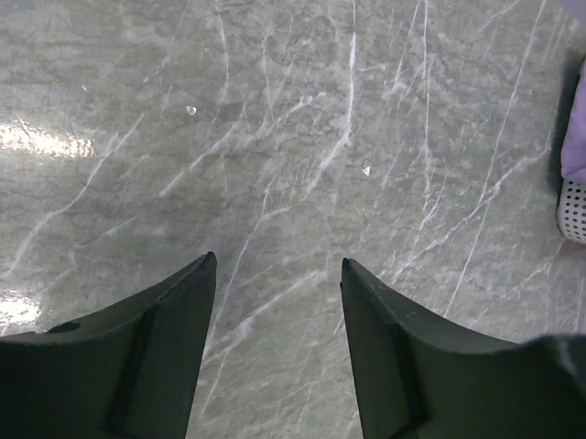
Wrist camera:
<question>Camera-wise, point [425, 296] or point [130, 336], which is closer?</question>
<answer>point [130, 336]</answer>
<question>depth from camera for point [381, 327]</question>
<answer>86 millimeters from the camera.</answer>
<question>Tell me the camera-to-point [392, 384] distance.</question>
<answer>Estimated at 77 millimeters.</answer>
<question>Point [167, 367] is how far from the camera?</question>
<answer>93 millimeters or so.</answer>
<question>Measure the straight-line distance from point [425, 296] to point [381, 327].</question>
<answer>Estimated: 369 millimeters.</answer>
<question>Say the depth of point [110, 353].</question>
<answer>Approximately 65 millimeters.</answer>
